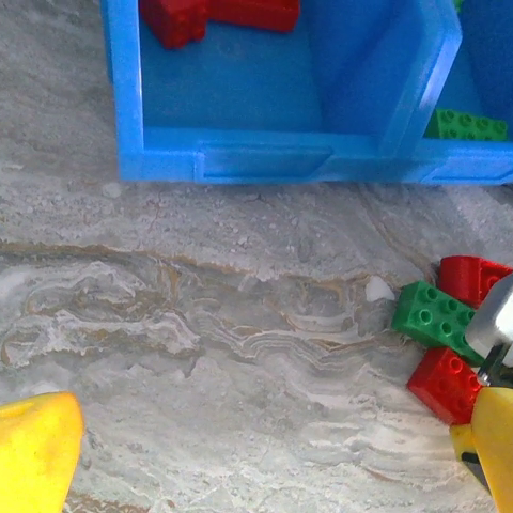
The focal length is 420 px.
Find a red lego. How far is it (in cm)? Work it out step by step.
Pixel: (442, 382)
Edge pixels: (429, 406), (467, 366)
Size in the image = sqrt((467 - 429)^2 + (406 - 366)^2) = 55 px
True size ≈ 3.4 cm
Depth = focal length * true size / size in the image = 420 * 3.4 / 55 = 26.0 cm
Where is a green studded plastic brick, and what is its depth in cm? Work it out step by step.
Pixel: (429, 315)
Edge pixels: (432, 346), (455, 299)
Size in the image = sqrt((455 - 432)^2 + (346 - 299)^2) = 52 px
True size ≈ 3.4 cm
Depth = focal length * true size / size in the image = 420 * 3.4 / 52 = 27.5 cm
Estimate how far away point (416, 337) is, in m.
0.27
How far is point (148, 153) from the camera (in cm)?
20.3
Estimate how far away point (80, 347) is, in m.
0.22
